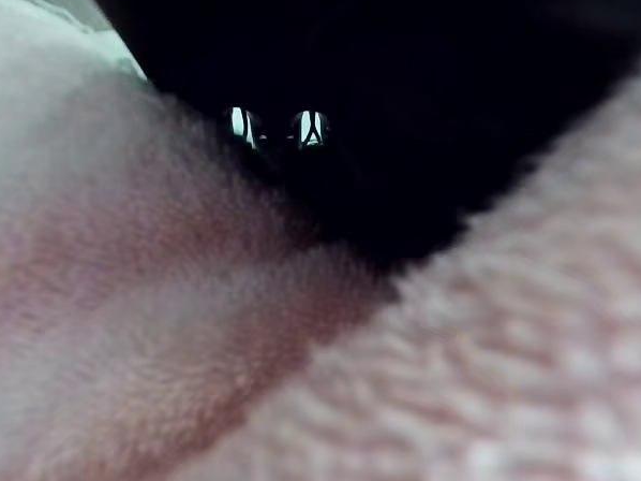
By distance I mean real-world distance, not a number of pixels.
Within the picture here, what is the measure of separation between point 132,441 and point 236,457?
23 millimetres

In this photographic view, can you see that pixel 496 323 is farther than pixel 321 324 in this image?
No

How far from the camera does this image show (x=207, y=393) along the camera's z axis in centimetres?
7.5

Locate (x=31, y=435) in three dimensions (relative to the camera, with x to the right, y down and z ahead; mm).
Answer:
(-63, 43, 70)

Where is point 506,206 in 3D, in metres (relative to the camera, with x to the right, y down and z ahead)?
(0.042, -0.008, 0.073)

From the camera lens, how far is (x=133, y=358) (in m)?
0.081

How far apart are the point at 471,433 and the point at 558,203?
0.060 meters

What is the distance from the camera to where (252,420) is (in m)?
0.066

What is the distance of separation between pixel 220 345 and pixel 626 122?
113 mm

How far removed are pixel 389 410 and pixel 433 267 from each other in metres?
0.033

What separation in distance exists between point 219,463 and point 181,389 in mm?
20

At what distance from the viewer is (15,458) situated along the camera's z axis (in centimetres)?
6.8

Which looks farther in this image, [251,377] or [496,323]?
[251,377]

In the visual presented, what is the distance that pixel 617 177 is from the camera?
0.070 meters

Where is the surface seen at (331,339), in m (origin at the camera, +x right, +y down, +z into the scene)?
(0.003, 0.026, 0.084)

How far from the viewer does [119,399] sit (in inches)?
2.93

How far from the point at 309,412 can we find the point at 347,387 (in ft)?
0.039

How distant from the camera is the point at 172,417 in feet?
0.236

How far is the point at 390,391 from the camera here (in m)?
0.074

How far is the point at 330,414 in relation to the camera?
0.257 feet
